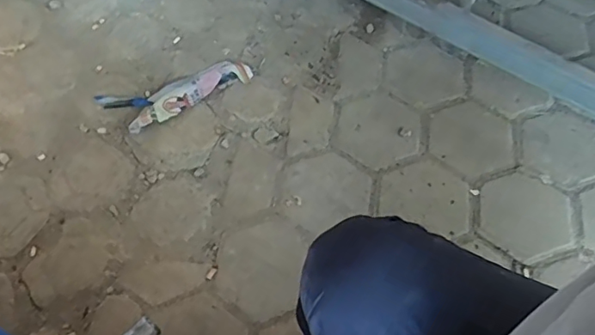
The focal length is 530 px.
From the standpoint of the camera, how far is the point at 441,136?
1.147 m

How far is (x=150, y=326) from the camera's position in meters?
0.698

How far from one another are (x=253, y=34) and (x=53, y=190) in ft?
1.939

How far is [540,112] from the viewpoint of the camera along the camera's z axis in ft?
3.778

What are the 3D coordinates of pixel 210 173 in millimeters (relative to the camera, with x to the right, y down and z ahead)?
(-188, 12, 1135)

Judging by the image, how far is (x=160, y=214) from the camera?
107.4 cm

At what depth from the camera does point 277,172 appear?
1.118 metres

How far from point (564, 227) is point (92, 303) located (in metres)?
0.914

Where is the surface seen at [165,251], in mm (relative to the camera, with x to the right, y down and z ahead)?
(-258, 164, 1034)

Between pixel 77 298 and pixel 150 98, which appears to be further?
pixel 150 98

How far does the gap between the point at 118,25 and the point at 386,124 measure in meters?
0.732

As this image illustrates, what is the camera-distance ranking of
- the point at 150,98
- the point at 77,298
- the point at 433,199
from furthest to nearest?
the point at 150,98 → the point at 433,199 → the point at 77,298

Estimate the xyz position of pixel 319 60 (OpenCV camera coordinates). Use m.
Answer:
(0.054, -0.263, 1.297)

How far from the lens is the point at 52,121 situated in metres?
1.193

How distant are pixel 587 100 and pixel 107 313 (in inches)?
39.76

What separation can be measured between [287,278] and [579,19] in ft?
3.002

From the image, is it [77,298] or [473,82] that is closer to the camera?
[77,298]

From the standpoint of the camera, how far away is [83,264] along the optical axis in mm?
1027

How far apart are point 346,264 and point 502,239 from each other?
2.253 feet

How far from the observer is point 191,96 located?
1.208 m

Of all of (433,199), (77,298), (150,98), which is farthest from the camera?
(150,98)

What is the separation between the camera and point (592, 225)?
1.028 meters

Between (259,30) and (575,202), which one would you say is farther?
(259,30)
